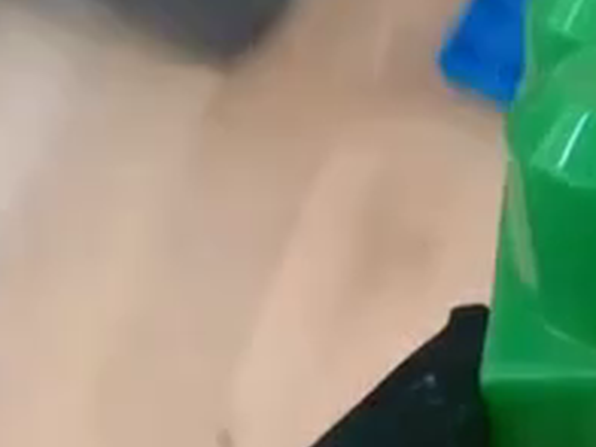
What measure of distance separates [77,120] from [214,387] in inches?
4.10

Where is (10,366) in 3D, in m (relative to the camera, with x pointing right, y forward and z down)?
(-0.086, 0.340, 0.044)

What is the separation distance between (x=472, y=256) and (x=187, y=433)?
100 millimetres

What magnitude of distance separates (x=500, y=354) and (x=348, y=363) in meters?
0.210

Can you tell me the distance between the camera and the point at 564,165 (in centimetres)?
7.9

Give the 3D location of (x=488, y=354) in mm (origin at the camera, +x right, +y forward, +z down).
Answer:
(17, 87, 12)

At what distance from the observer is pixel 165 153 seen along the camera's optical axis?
1.099 feet

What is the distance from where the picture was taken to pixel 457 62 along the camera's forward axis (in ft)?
0.918

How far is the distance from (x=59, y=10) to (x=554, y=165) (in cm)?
31.0

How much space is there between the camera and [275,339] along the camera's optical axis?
0.306 meters

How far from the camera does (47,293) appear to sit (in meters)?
0.341

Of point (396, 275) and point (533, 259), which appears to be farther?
point (396, 275)

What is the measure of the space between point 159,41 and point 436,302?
0.434 feet

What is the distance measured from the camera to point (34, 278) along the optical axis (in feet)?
1.129

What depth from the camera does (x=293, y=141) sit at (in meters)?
0.317

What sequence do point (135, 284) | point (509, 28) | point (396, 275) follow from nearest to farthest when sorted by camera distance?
point (509, 28)
point (396, 275)
point (135, 284)

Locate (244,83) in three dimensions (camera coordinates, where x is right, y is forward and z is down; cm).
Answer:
(-1.5, 32.9, -4.5)

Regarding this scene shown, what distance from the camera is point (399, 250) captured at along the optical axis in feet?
0.969

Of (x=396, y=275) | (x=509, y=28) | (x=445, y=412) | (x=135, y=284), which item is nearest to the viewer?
(x=445, y=412)

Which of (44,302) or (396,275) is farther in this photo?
(44,302)

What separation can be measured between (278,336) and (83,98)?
10.9 centimetres

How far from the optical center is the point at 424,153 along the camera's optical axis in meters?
0.299

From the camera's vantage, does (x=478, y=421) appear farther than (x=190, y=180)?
No
